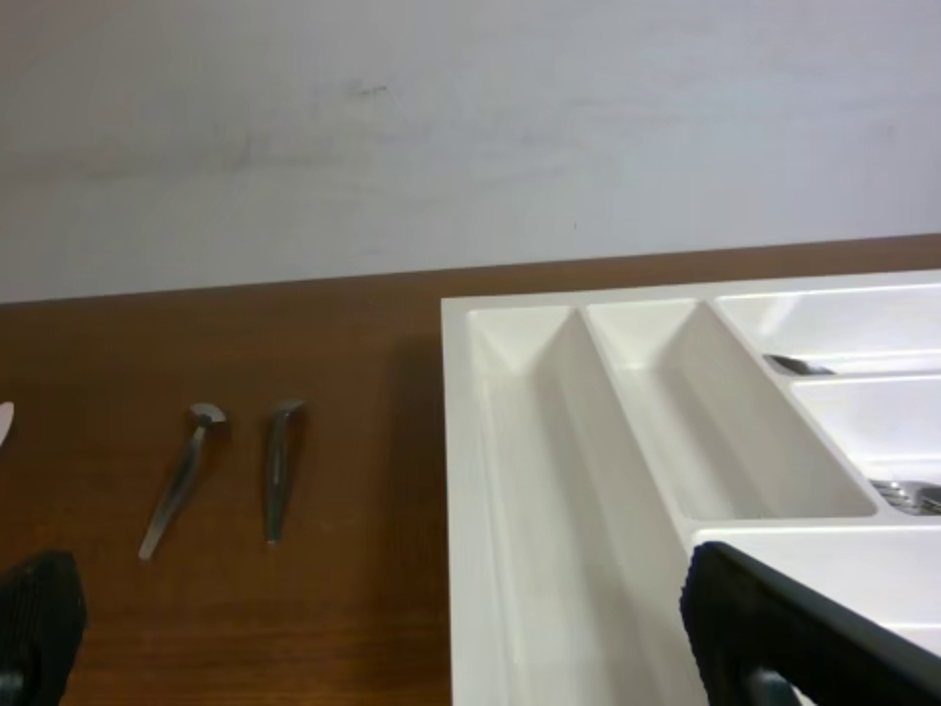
<question>From the camera's view, which side of the silver metal fork at pixel (920, 499) should I push, left or right, to slide it away from the long shiny metal handle at pixel (183, 479)?</question>
<answer>Left.</answer>
<question>If the silver metal fork at pixel (920, 499) and the long shiny metal handle at pixel (183, 479) are sorted by x with reverse=True, which ends up last, the silver metal fork at pixel (920, 499) or the long shiny metal handle at pixel (183, 479)?</question>
<answer>The long shiny metal handle.</answer>
